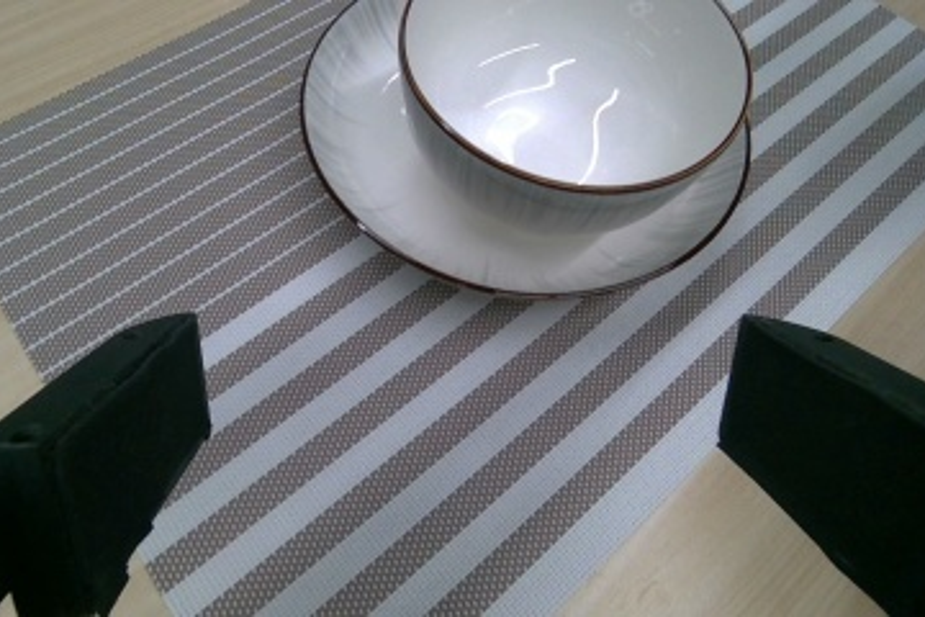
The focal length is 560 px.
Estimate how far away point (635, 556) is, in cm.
18.6
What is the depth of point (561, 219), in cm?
17.6
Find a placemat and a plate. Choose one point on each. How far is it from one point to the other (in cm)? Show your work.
Placemat: at (409, 435), depth ~ 20.0 cm
Plate: at (384, 194), depth ~ 23.1 cm
Offset across the image ~ 9.4 cm
Depth offset = 23.1 - 20.0 = 3.1 cm
Straight-line distance = sqrt(offset across the image**2 + depth offset**2) = sqrt(9.4**2 + 3.1**2) = 9.9 cm
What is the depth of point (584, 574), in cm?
18.3
